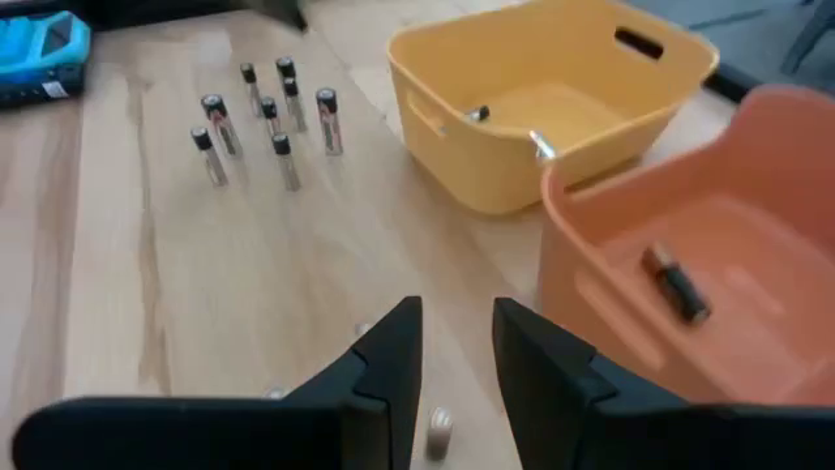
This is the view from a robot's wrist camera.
In image terms, the vertical direction the orange bin at [732, 203] must move to reach the yellow bin at [583, 71] is up.
The yellow bin at [583, 71] lies, in relation to the orange bin at [732, 203], on the left side of it in the image.
The sideways direction that takes the gripper toward the small copper-topped battery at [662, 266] is right.
